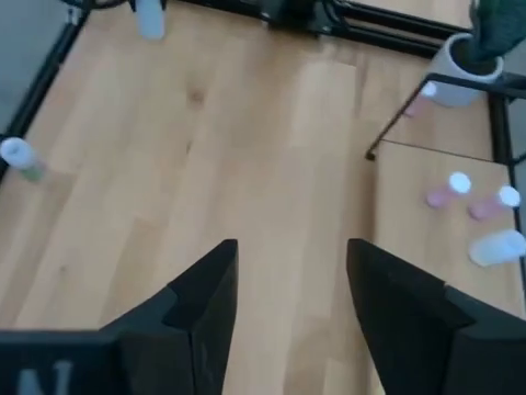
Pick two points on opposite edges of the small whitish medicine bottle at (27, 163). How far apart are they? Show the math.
Physical size ~ 6.4 cm
Edge pixels: (4, 140), (41, 176)
Size in the image = sqrt((41 - 4)**2 + (176 - 140)**2) = 52 px
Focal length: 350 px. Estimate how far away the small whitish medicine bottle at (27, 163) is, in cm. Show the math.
Distance = focal length * physical size / size in the image = 350 * 6.4 / 52 = 43.1 cm
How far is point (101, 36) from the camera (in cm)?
59.5
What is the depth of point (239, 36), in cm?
62.5
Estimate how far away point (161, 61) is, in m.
0.59
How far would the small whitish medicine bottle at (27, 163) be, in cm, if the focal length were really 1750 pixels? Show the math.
Distance = focal length * physical size / size in the image = 1750 * 6.4 / 52 = 215.4 cm
